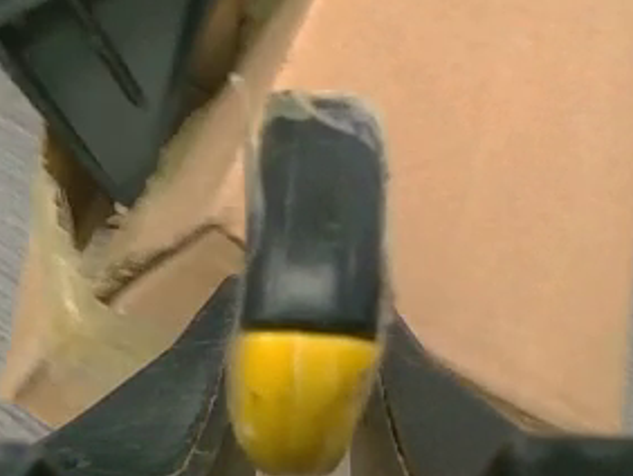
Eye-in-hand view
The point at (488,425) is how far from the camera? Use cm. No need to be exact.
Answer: Roughly 9 cm.
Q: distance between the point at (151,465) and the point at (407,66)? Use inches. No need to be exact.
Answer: Roughly 6 in.
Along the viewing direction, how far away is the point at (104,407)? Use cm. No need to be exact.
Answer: Roughly 9 cm.
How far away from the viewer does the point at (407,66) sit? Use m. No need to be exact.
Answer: Roughly 0.20 m.
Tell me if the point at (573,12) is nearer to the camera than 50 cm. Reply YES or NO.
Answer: YES.
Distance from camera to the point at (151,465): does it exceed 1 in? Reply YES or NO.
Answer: YES.
